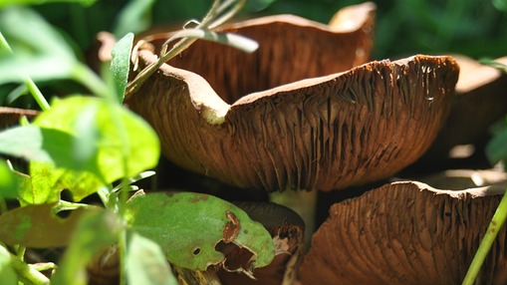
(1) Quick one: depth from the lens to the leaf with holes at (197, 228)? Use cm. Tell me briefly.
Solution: 22.0 centimetres.
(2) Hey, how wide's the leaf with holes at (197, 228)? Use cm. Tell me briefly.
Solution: Maybe 1.6 centimetres.
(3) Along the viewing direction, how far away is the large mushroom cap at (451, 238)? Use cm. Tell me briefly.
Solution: Somewhere near 23.5 centimetres.
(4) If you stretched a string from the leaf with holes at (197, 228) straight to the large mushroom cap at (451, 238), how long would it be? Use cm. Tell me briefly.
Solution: Approximately 5.6 centimetres.
